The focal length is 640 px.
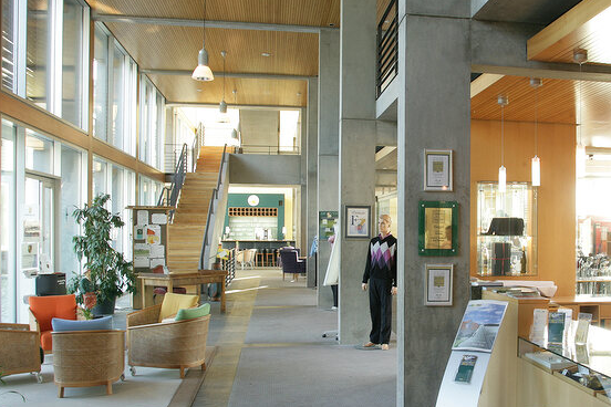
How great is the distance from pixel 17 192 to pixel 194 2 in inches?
201

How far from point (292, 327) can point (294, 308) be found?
2.75 meters

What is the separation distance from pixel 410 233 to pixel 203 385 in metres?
3.49

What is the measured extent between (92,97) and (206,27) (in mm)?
2756

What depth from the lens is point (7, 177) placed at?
388 inches

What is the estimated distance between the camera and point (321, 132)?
12.8 metres

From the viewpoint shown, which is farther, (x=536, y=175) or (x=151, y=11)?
(x=151, y=11)

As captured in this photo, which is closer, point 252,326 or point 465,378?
point 465,378

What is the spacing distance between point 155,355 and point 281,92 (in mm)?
15259

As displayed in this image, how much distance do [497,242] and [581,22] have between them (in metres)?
5.64

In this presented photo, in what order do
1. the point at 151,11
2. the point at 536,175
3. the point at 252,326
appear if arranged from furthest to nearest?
the point at 151,11 → the point at 252,326 → the point at 536,175

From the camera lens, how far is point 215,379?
7.48 metres

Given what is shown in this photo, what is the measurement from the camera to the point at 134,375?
25.5 ft

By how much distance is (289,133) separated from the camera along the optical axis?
31.5m

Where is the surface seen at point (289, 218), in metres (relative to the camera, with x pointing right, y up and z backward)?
(-0.59, -0.69, -28.64)

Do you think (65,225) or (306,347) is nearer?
(306,347)

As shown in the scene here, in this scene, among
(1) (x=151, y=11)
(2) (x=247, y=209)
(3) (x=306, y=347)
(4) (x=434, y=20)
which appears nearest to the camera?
(4) (x=434, y=20)

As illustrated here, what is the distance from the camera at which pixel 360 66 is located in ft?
32.5

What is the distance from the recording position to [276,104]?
23.9 metres

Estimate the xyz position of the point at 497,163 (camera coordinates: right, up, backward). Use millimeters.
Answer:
(2970, 628, -9510)

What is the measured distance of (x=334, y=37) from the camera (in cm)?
1365

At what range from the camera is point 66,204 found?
13269 millimetres

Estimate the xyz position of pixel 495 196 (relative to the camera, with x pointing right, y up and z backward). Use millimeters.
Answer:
(2974, 116, -9620)
